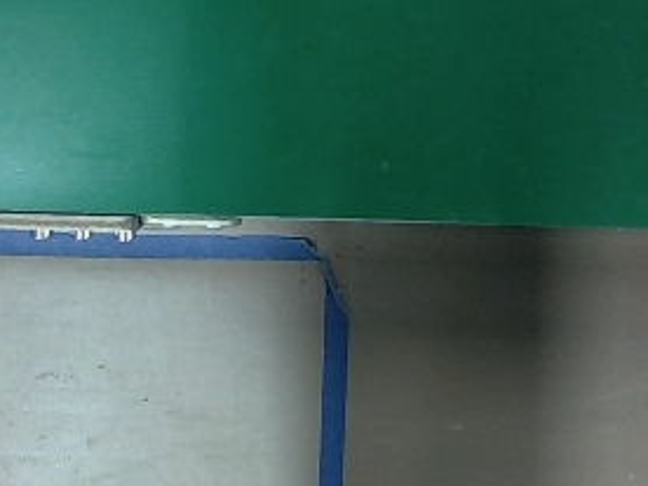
**From the camera, how far is the spot at pixel <632, 268> in inches?**
17.6 inches.

**how far away is the spot at pixel <160, 22> from the camera in this shot
Use inches.**
14.1 inches.

**Is the camera closer to the spot at pixel <214, 146> than to the spot at pixel <376, 393>? (yes/no)**
Yes.

